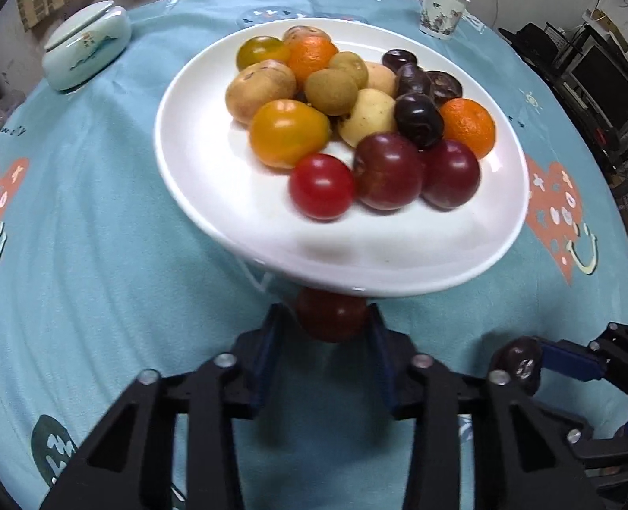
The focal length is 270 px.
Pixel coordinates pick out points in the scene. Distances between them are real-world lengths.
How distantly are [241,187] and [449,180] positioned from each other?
0.111 m

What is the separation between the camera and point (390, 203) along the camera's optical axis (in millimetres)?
125

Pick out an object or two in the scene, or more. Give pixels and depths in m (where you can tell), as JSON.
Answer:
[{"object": "dark plum", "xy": [518, 364], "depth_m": 0.092}, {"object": "pale green lidded jar", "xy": [87, 47]}, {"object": "white plate", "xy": [219, 194], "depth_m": 0.126}, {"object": "paper cup", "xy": [443, 11]}, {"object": "red tomato", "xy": [331, 317], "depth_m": 0.107}, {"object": "blue cloth", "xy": [85, 228]}]

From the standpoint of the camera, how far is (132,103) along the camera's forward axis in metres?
0.159

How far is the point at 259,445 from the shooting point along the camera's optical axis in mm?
102

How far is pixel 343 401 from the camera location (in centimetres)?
11.4

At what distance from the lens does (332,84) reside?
114 mm

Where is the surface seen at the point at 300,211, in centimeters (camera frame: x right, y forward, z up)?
(-0.6, 12.6, 2.1)

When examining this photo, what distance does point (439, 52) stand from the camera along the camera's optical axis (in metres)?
0.234

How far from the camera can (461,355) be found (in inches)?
4.96

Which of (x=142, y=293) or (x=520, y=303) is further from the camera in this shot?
(x=520, y=303)

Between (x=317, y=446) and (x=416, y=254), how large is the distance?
111mm

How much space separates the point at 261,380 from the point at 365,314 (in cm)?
5.6

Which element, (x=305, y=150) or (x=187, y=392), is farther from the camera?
(x=305, y=150)

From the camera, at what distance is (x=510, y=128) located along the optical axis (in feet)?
0.489

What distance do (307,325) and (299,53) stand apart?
162 mm

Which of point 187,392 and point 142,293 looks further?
point 142,293

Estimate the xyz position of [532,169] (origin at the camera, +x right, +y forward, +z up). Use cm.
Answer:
(21.1, 18.1, 8.0)
